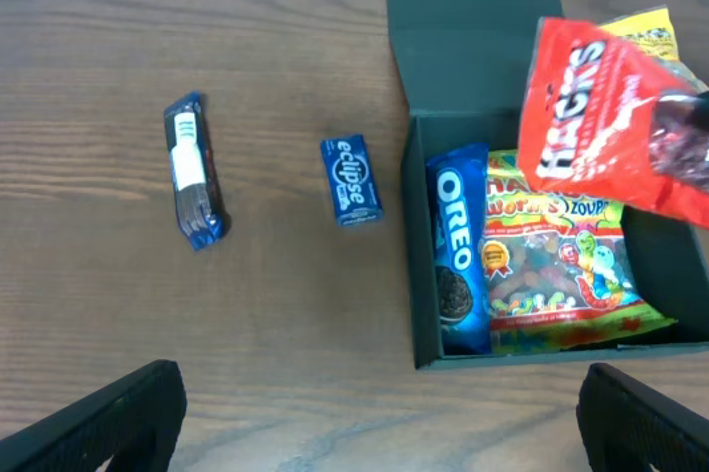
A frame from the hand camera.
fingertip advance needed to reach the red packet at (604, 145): 16.3 centimetres.
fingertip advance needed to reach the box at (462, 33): 43.1 centimetres.
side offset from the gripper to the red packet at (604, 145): 12.5 centimetres to the right.
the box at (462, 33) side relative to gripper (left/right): Right.
